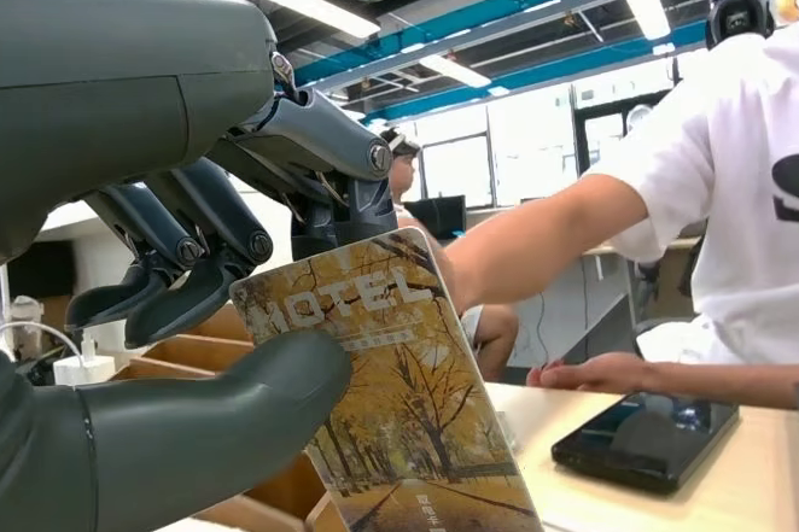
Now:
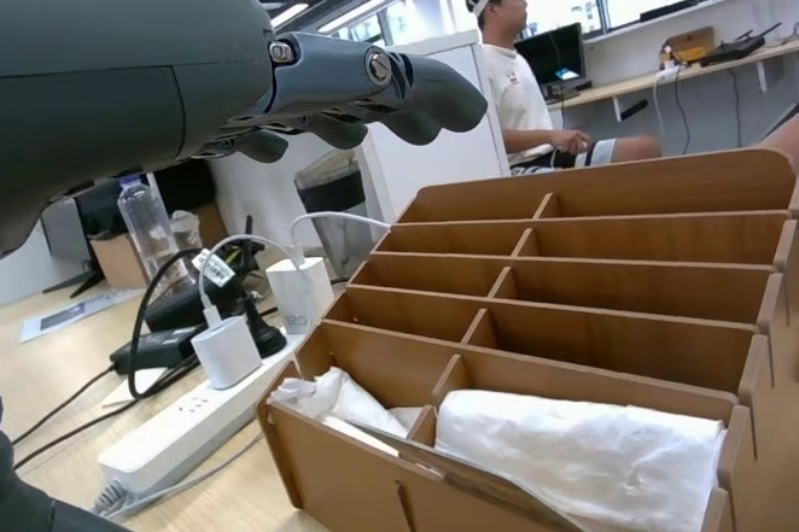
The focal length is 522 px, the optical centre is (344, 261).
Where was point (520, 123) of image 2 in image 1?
hidden
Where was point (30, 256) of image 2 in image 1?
out of view
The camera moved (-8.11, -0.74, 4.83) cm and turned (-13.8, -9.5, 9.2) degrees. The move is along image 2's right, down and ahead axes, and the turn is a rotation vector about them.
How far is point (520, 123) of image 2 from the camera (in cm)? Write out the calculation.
In image 1: hidden, so can't triangulate
Estimated depth ~ 138.4 cm
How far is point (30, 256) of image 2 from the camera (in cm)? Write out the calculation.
In image 1: out of view, so can't triangulate
Estimated depth ~ 121.3 cm
